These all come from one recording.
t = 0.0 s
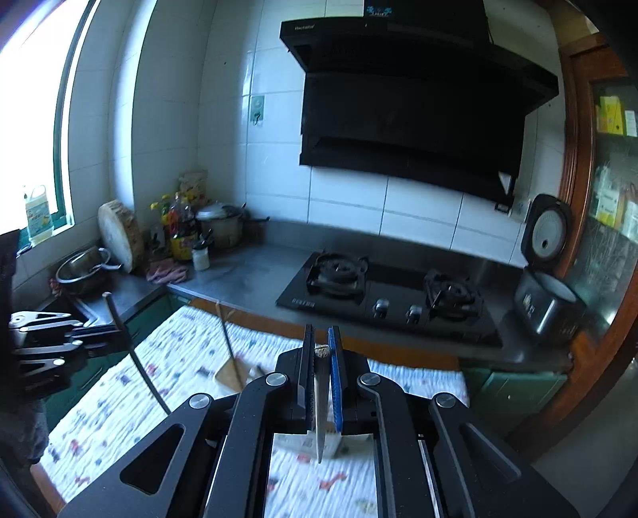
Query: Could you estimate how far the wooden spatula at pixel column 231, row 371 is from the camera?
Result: 33.5 cm
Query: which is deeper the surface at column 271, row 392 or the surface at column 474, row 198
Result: The surface at column 474, row 198
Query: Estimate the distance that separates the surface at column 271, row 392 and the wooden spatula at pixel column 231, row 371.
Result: 30.8 cm
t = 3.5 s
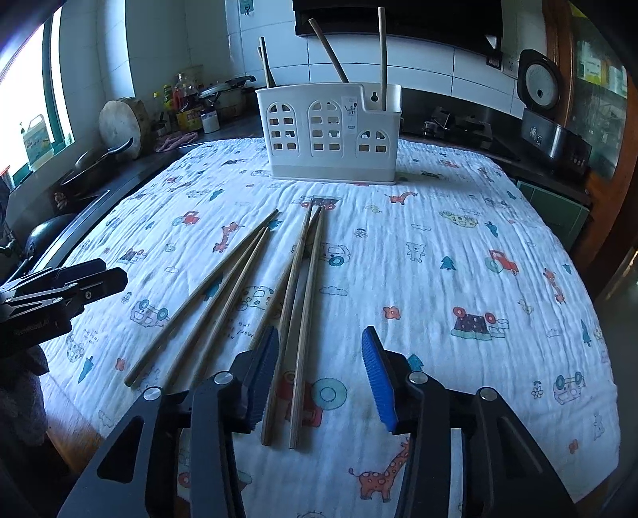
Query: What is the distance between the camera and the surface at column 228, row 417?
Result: 6.2 cm
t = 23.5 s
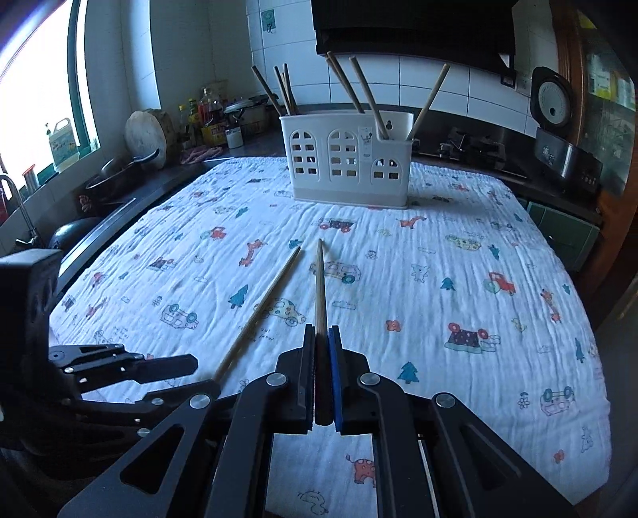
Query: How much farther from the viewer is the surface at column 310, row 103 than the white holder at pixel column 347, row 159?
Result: 68.5 cm
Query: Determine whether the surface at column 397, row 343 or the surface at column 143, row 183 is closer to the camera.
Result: The surface at column 397, row 343
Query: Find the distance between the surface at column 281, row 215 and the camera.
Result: 35.4 cm
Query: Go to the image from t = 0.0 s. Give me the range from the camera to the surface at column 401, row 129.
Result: 74.8 cm
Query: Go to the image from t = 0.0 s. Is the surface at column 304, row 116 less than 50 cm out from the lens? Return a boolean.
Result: False
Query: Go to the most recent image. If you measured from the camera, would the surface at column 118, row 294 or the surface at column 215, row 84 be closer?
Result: The surface at column 118, row 294
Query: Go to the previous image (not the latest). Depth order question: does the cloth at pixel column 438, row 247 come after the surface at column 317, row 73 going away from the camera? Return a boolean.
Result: False
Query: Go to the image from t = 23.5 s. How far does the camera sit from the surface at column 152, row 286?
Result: 26.2 cm
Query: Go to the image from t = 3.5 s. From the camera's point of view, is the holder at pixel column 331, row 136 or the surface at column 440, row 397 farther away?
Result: The holder at pixel column 331, row 136
